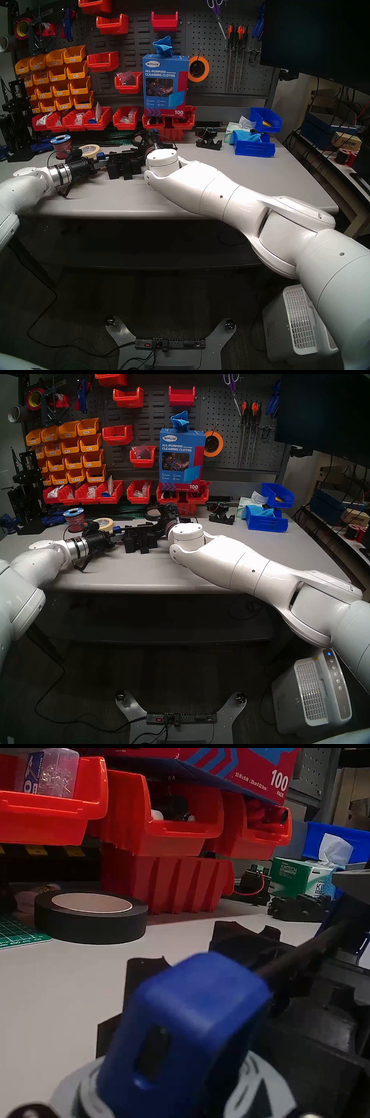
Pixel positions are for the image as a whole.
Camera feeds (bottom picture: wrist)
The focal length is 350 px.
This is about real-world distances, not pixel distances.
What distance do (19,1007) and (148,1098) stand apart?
14.3 centimetres

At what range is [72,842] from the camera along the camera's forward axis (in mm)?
284

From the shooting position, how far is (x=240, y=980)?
0.279ft

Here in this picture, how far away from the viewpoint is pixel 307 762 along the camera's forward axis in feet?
2.443

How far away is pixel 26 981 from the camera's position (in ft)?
0.715

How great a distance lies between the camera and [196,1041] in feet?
0.226

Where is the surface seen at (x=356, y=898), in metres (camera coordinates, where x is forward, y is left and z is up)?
(0.206, -0.102, 0.021)

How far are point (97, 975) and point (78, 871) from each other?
14.00 inches

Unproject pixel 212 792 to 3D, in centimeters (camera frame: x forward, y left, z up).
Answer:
(36.6, -2.9, 14.8)

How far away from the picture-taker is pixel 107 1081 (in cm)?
7.8

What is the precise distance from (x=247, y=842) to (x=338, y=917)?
222mm

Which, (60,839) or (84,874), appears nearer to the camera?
(60,839)

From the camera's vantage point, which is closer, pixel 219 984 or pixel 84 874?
pixel 219 984

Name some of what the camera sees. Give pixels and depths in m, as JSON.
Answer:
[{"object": "black tape roll", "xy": [91, 915], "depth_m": 0.296}]

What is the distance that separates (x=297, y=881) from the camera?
2.156 ft

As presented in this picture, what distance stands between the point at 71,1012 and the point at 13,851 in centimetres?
37.6

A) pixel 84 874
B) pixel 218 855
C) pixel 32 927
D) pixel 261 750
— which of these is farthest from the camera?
pixel 84 874

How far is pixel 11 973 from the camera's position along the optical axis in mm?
224
